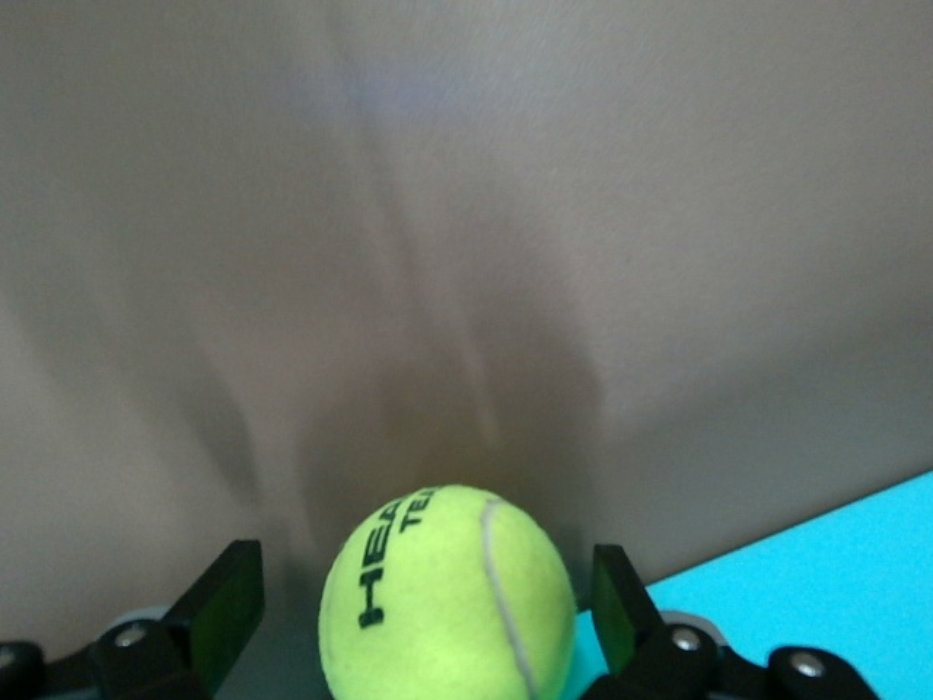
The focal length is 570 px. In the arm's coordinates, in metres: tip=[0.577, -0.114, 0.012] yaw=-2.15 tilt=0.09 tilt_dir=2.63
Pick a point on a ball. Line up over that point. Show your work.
Ball: pixel (448, 594)
Going straight down, the gripper lands at: (432, 557)
Gap right in the image ≈ 0.005 m
Gap up in the image ≈ 0.014 m (measured in the arm's xy plane; from this camera angle, the point appears below the landing spot)
Image right, in the arm's axes = (cos(yaw), sin(yaw)) = (cos(-2.15), sin(-2.15)) = (-0.547, -0.837)
Image up, in the arm's axes = (-sin(yaw), cos(yaw)) = (0.837, -0.547)
Move = gap right × image right + gap up × image up = 0.005 × (-0.547, -0.837) + 0.014 × (0.837, -0.547) = (0.009, -0.012) m
Goal = tip + move = (0.577, -0.114) + (0.009, -0.012) = (0.586, -0.126) m
Length of the move = √(0.009² + (-0.012)²) = 0.015 m
Lined up before the move (within 0.02 m)? 0.015 < 0.02, so yes
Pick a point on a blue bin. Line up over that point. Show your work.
Blue bin: pixel (817, 584)
Going straight down, the gripper lands at: (432, 557)
Gap right in the image ≈ 0.113 m
Gap up in the image ≈ -0.010 m
Image right, in the arm's axes = (cos(yaw), sin(yaw)) = (cos(-2.15), sin(-2.15)) = (-0.547, -0.837)
Image up, in the arm's axes = (-sin(yaw), cos(yaw)) = (0.837, -0.547)
Move = gap right × image right + gap up × image up = 0.113 × (-0.547, -0.837) + (-0.010) × (0.837, -0.547) = (-0.070, -0.089) m
Goal = tip + move = (0.577, -0.114) + (-0.070, -0.089) = (0.507, -0.203) m
Length of the move = √((-0.070)² + (-0.089)²) = 0.113 m
Lined up before the move (within 0.02 m)? 0.113 ≥ 0.02, so no
